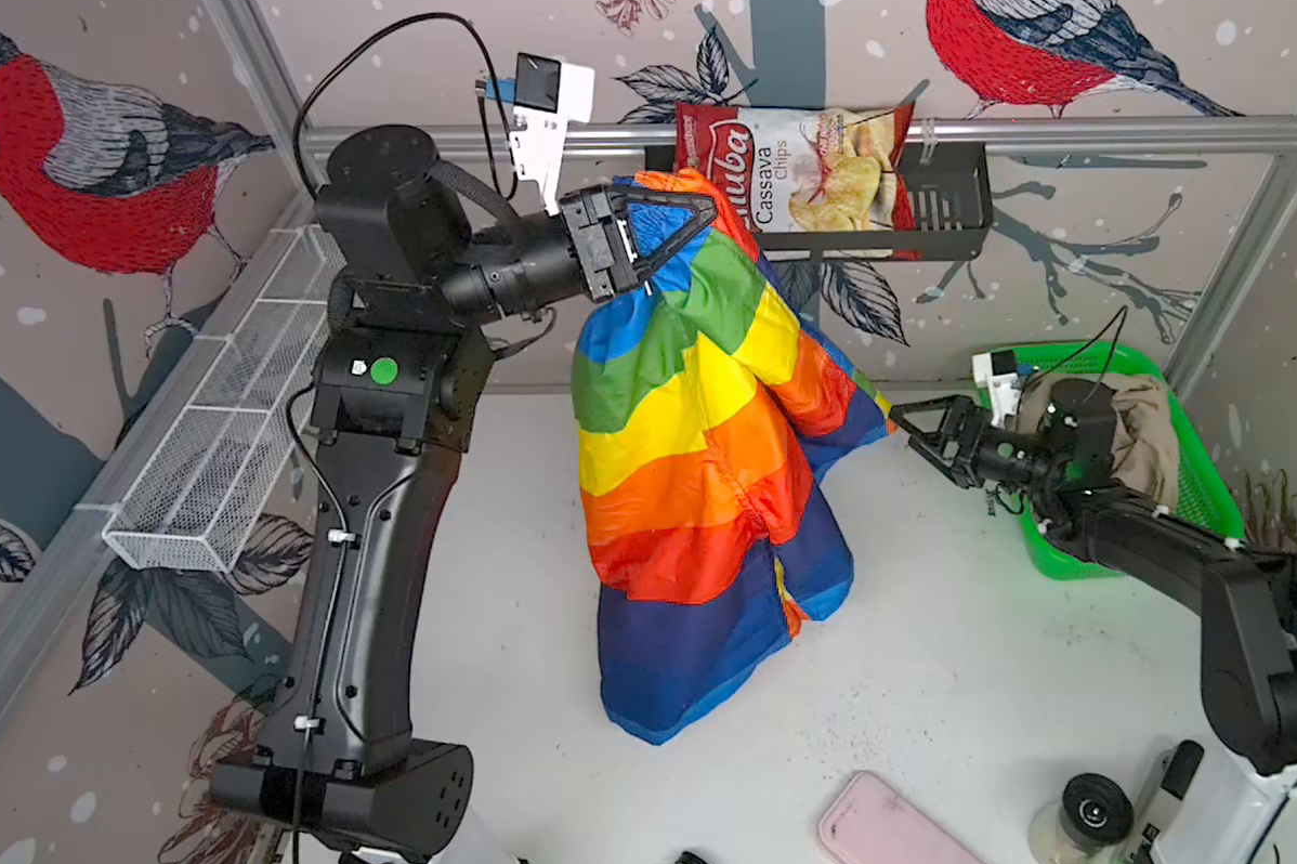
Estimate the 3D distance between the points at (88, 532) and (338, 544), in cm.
37.2
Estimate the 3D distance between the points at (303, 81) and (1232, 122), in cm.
112.0
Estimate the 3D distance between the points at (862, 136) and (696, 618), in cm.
55.8
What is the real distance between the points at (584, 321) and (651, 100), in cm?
44.1
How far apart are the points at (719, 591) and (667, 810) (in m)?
0.291
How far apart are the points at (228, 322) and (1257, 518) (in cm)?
128.7
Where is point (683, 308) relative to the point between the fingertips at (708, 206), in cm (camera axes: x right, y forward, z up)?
-1.8, 1.1, -6.7
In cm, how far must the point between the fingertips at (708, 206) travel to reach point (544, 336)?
14.2
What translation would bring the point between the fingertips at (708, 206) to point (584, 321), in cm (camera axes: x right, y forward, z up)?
-11.1, 11.6, -5.9
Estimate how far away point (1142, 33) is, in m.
0.905
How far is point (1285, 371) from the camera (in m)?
1.021
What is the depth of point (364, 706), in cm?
41.5
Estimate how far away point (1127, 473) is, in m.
1.030
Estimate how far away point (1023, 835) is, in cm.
81.6
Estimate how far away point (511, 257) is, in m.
0.483
